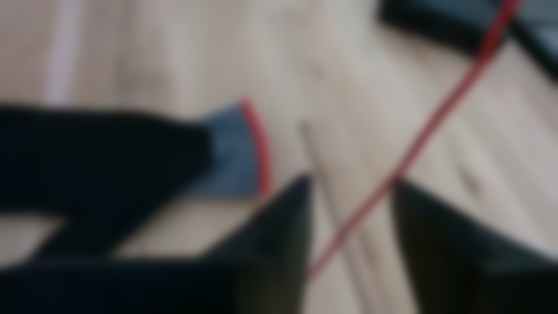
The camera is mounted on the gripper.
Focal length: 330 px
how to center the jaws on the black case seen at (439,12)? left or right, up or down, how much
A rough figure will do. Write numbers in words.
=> right five inches; up two inches
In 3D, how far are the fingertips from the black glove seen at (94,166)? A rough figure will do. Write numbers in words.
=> seven inches
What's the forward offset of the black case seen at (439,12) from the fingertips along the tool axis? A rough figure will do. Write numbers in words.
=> twelve inches
